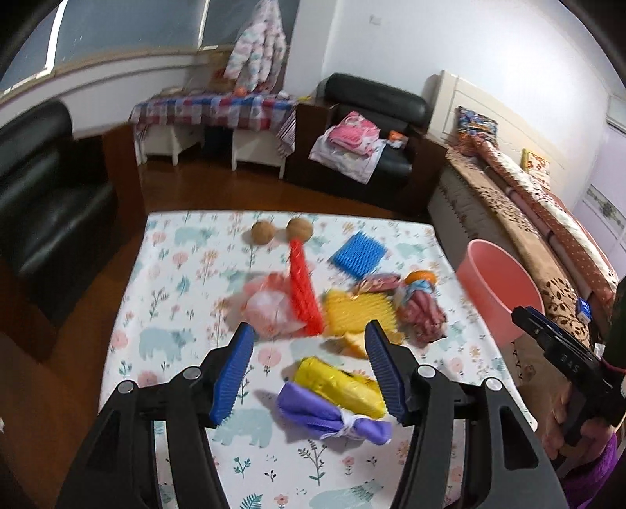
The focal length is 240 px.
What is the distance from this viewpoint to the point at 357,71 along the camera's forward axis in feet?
4.772

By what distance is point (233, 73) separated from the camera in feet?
3.777

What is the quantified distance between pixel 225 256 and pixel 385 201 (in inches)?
52.18

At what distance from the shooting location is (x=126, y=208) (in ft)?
2.695

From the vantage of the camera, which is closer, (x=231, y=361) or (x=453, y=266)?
(x=231, y=361)

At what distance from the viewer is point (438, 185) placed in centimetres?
129.3

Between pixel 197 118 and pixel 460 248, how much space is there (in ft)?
5.683

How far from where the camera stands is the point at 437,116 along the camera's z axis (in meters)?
1.442

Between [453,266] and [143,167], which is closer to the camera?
[453,266]

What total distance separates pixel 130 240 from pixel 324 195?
1.158 m

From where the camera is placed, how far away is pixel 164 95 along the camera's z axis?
4.215 feet

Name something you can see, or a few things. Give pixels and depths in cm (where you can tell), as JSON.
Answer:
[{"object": "floral cloth", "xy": [176, 274], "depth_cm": 27.7}, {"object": "crumpled patterned wrapper", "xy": [421, 309], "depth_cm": 27.1}, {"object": "pink plastic bag", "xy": [270, 305], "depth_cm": 22.7}, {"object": "yellow wrapper", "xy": [337, 382], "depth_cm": 19.9}, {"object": "red foam net", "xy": [303, 290]}, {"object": "yellow foam net", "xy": [352, 309]}]

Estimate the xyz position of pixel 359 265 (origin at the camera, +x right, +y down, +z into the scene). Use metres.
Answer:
(0.068, 0.000, 0.335)

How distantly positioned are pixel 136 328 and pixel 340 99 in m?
1.864

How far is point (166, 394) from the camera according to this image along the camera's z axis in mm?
61

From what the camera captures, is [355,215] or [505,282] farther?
[355,215]

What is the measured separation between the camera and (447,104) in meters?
1.351

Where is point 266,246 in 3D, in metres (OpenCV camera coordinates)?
(-0.064, -0.027, 0.341)
